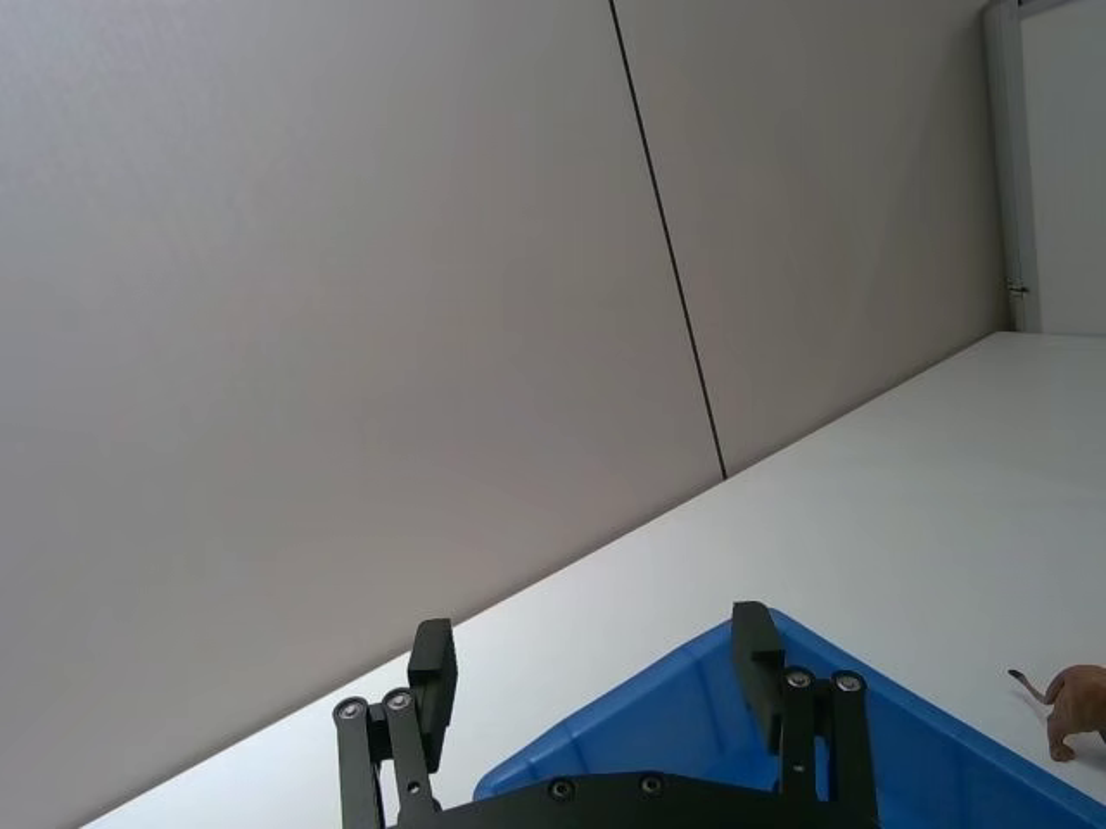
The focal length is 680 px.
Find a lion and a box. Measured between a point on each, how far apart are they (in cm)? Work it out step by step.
Lion: pixel (1077, 703), depth ~ 29.3 cm
Box: pixel (901, 734), depth ~ 28.2 cm
Offset in the image plane ~ 8.3 cm
Depth offset = 29.3 - 28.2 = 1.1 cm
Total distance = sqrt(offset in the image plane**2 + depth offset**2) = sqrt(8.3**2 + 1.1**2) = 8.4 cm
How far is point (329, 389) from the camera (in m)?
0.470
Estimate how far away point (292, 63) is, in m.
0.438
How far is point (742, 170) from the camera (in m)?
0.604
